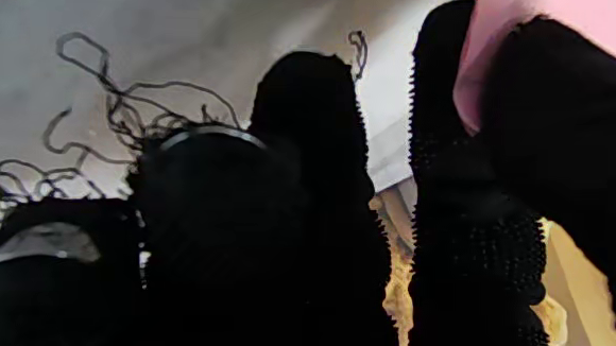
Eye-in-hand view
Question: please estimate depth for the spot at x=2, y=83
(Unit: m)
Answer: 0.089 meters

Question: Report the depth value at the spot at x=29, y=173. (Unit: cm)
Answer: 12.7 centimeters

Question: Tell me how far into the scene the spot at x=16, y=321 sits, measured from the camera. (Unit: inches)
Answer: 2.8 inches

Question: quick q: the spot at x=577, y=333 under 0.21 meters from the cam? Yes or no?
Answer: no

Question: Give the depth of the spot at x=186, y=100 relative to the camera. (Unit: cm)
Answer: 12.3 centimeters

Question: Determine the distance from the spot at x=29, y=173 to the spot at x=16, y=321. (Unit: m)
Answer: 0.064 meters

